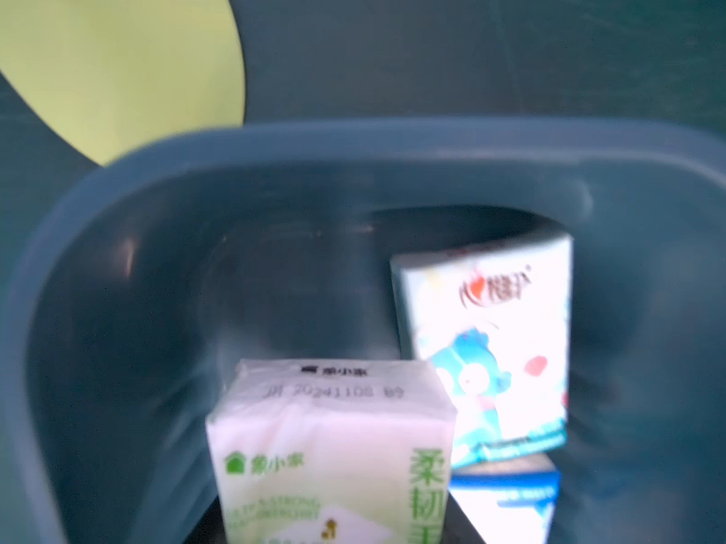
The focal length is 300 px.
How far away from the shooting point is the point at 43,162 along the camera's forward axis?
99mm

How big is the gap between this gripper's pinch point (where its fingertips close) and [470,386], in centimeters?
4.7

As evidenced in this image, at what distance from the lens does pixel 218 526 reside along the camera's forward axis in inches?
2.41

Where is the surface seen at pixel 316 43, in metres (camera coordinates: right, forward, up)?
(-0.016, 0.102, 0.069)

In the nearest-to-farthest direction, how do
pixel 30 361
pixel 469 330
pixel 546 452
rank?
pixel 30 361, pixel 469 330, pixel 546 452

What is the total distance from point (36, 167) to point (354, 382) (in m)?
0.129

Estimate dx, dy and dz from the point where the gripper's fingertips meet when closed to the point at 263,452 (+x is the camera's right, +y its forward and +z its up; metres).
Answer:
(-0.013, -0.034, 0.022)

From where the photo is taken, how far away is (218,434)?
57 millimetres

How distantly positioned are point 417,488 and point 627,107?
0.134 m

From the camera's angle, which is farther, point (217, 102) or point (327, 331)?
point (327, 331)

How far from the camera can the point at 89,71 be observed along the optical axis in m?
0.091

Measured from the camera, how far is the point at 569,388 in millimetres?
117

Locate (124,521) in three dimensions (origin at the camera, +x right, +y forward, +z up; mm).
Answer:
(-63, 72, -61)

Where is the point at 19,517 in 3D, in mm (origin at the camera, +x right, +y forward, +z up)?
(-163, 125, -108)

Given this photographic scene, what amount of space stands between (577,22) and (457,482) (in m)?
0.150

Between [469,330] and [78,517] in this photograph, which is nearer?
[78,517]

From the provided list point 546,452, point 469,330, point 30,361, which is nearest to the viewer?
point 30,361

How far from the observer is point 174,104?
95 mm

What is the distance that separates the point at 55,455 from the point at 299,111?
107 millimetres

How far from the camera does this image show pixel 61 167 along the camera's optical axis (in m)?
0.100

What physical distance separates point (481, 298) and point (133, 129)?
0.398 feet

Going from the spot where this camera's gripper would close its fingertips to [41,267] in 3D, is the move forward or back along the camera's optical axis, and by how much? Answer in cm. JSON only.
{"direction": "back", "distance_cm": 4.4}

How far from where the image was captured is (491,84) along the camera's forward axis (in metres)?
0.110

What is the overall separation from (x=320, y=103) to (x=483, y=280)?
76 mm

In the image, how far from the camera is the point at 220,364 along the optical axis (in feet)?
0.389

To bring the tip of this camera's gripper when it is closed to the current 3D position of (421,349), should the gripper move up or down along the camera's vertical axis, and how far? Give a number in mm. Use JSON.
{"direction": "up", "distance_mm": 32}

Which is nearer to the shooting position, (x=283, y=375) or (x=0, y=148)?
(x=283, y=375)
